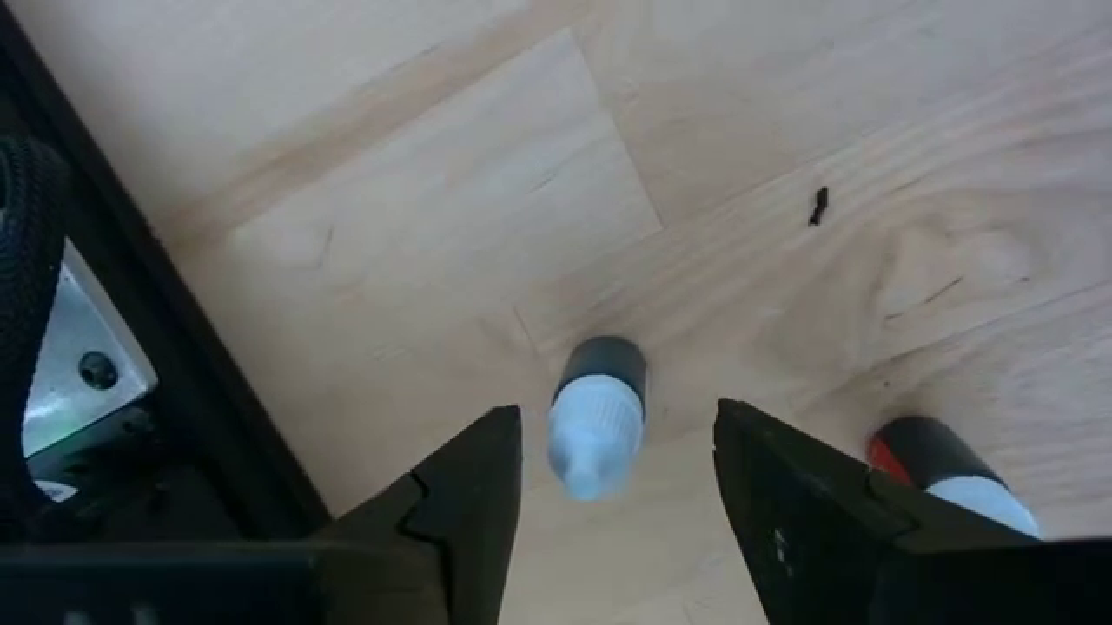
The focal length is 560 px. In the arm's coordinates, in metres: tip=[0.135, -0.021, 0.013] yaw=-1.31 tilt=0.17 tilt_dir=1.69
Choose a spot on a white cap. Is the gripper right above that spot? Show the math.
White cap: at (596, 415)
Going straight down, the gripper lands at: (612, 416)
Offset right in the picture ≈ -0.003 m
Offset up in the picture ≈ 0.000 m
Picture right, in the arm's axes = (cos(yaw), sin(yaw)) = (cos(-1.31), sin(-1.31)) = (0.258, -0.966)
Picture up, in the arm's axes = (-sin(yaw), cos(yaw)) = (0.966, 0.258)
Move = offset right · picture right + offset up · picture up = -0.003 · (0.258, -0.966) + 0.000 · (0.966, 0.258) = (-0.001, 0.003) m
Target = tip + move = (0.135, -0.021) + (-0.001, 0.003) = (0.134, -0.018) m
Length of the move = √((-0.001)² + 0.003²) = 0.003 m
Lined up (within 0.02 m)? 0.003 < 0.02, so yes
